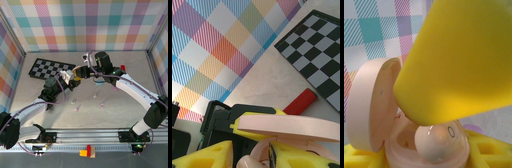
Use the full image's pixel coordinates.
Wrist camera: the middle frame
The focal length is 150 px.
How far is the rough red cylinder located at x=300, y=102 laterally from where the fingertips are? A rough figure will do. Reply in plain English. 0.13 meters right, more or less.
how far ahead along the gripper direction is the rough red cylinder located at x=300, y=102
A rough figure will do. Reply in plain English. Around 0.27 meters forward.
